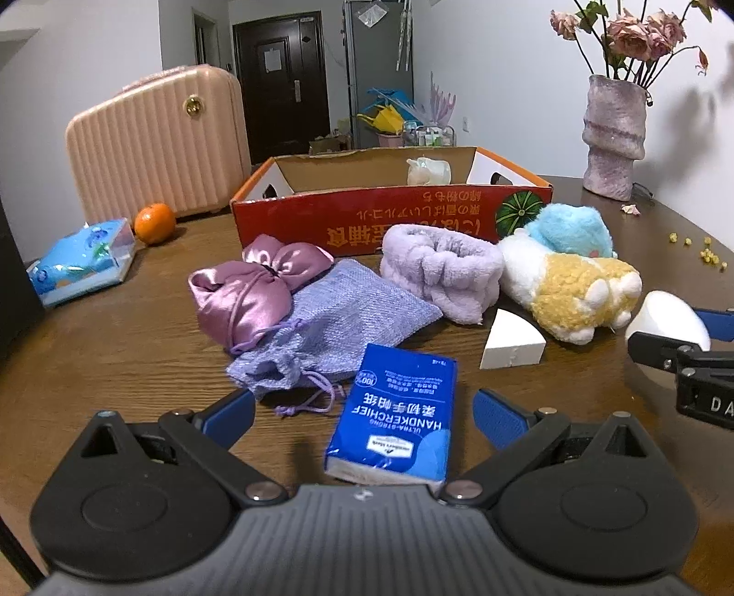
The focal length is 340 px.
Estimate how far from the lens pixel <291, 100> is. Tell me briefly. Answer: The camera is 156.8 inches from pixel <291, 100>.
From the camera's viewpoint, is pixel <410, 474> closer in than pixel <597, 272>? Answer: yes
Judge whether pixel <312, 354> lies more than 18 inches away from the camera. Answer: no
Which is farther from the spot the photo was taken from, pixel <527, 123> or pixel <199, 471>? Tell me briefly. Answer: pixel <527, 123>
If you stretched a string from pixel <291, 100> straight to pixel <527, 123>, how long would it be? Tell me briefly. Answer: Somewhere around 153.5 inches.
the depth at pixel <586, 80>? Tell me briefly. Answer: Looks like 27.8 inches.
